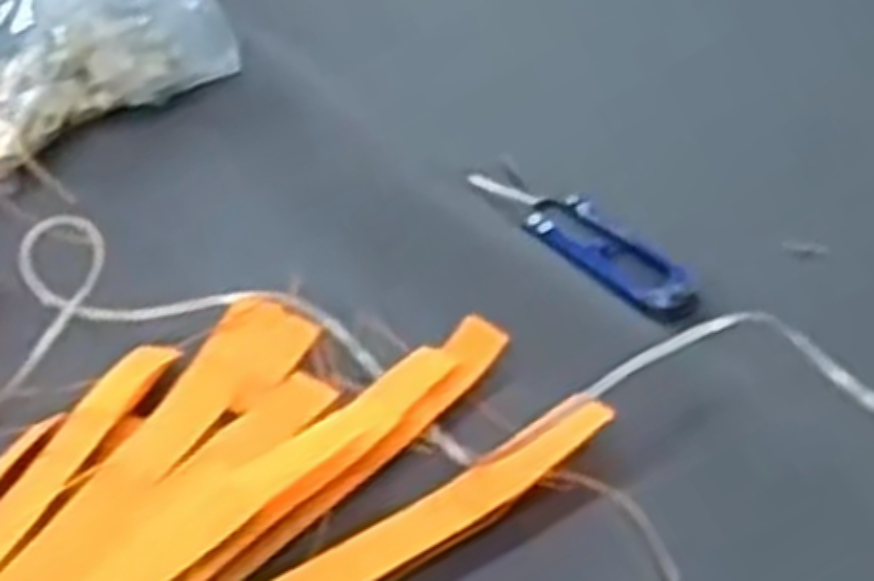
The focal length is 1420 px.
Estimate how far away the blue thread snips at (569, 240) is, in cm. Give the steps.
Edges: (480, 172), (688, 319)
Physical size ~ 9.9 cm
Size in pixels = sqrt((688 - 480)**2 + (319 - 172)**2) = 255 px
Depth = focal length * physical size / size in pixels = 1420 * 9.9 / 255 = 55.1 cm
